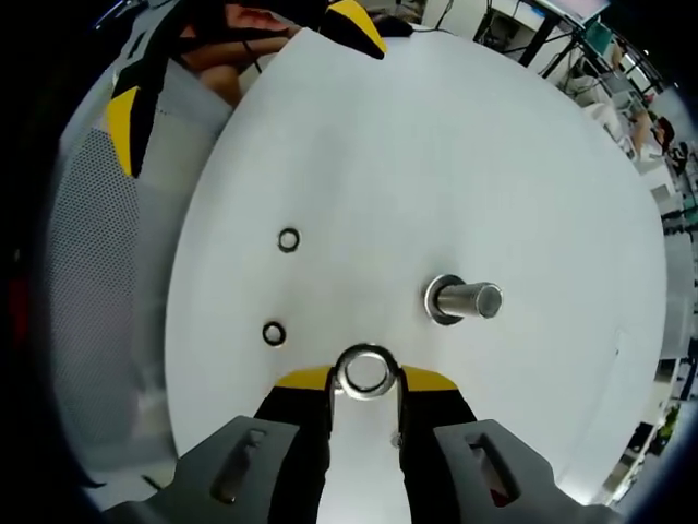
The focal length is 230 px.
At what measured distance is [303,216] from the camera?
0.551ft

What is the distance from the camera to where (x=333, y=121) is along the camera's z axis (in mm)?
179

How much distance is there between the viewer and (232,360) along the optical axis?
15.4 cm

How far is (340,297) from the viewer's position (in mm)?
161

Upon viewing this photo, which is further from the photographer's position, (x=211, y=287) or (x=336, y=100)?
(x=336, y=100)

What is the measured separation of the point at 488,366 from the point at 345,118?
0.248m

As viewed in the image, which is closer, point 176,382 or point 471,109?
point 176,382

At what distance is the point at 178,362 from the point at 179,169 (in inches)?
7.13

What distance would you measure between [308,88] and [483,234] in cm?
22.3

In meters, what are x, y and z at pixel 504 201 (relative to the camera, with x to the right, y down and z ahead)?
(0.133, -0.060, 0.173)

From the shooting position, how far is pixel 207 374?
0.497ft

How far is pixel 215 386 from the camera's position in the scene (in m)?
0.150

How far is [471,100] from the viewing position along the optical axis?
189mm

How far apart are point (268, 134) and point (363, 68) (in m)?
0.137

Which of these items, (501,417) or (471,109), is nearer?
(501,417)

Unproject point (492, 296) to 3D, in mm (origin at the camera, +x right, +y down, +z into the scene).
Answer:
(65, 14, 98)

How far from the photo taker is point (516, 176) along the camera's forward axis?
0.178 m

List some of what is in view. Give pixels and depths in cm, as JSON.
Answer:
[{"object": "washer", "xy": [366, 370], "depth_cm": 15.5}]
